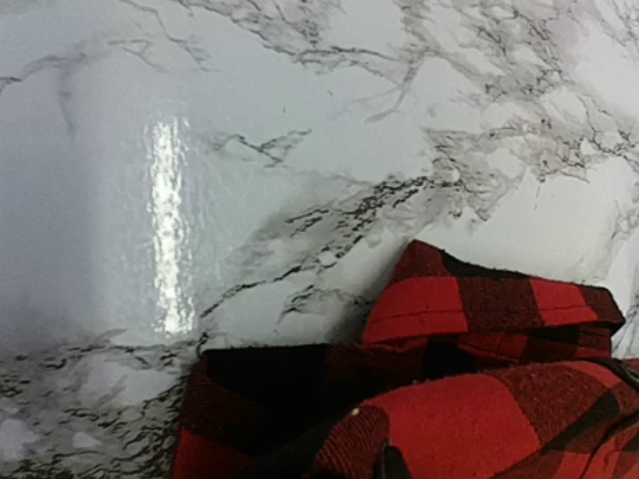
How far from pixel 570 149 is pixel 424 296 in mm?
139

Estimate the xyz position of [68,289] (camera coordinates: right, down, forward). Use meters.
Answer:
(-0.073, 0.015, 0.122)

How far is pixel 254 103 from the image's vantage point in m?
0.15

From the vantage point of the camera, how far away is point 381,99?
169 mm

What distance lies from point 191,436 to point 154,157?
0.277 ft

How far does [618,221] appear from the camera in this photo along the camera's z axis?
0.794 feet

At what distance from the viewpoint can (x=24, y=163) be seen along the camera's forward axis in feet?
0.38

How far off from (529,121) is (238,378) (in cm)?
17.5

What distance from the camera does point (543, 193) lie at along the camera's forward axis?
209 millimetres

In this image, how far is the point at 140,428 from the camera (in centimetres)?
13.0

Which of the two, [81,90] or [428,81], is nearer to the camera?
[81,90]

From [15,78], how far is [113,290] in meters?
0.07

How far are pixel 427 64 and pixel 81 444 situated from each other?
7.34 inches

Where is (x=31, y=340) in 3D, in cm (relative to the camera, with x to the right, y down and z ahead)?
(-8.4, 2.9, 11.7)

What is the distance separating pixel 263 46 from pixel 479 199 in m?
0.11

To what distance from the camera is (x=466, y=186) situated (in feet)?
0.61

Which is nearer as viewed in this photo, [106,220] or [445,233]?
[106,220]

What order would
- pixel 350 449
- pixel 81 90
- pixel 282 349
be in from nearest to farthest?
pixel 350 449 → pixel 81 90 → pixel 282 349

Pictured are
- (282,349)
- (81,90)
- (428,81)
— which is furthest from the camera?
(428,81)

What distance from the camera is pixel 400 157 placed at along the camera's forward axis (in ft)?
0.56

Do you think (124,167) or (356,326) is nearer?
(124,167)

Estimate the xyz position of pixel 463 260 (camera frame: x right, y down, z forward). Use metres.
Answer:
(0.058, 0.009, 0.184)

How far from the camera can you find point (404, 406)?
10.1cm
